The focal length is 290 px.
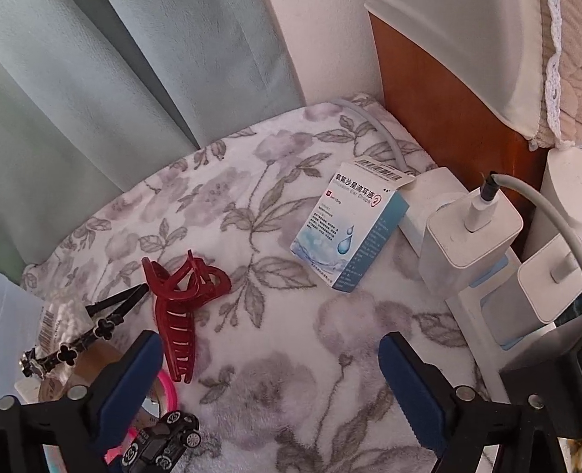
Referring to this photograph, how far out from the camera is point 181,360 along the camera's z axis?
0.563 feet

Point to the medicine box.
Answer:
[349,232]

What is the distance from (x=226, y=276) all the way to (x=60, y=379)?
0.158 meters

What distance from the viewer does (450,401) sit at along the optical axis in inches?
2.47

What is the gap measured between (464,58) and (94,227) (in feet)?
1.419

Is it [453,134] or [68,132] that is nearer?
[453,134]

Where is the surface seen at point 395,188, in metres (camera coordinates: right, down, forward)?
(0.060, -0.028, 0.154)

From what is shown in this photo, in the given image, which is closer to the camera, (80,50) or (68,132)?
(80,50)

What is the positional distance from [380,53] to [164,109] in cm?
21.5

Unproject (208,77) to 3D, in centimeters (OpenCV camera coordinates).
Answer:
(-7.6, -15.4, 23.5)

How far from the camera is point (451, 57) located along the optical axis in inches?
4.78

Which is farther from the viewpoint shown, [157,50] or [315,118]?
[315,118]

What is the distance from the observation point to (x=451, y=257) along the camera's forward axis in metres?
0.100

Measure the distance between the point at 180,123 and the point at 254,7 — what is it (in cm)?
14.2

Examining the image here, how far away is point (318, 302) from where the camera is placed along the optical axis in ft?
0.610

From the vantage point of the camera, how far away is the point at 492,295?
0.115m

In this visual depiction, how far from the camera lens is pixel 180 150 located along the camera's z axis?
295mm

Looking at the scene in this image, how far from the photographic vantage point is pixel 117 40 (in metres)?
0.167
